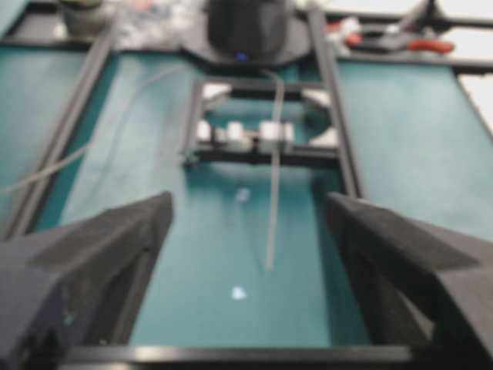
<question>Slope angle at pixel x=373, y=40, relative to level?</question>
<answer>~8°</answer>
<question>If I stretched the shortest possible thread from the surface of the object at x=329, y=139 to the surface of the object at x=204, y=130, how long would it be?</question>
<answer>~10.3 cm</answer>
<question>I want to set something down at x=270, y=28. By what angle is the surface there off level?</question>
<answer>~88°</answer>
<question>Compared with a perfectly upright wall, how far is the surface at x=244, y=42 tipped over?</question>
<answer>~2°</answer>
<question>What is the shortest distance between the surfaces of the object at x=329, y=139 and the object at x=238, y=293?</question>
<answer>~17.7 cm</answer>
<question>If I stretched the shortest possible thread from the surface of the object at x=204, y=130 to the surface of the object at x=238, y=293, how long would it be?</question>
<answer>~16.1 cm</answer>
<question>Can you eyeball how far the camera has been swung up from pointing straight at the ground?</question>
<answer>~49°</answer>
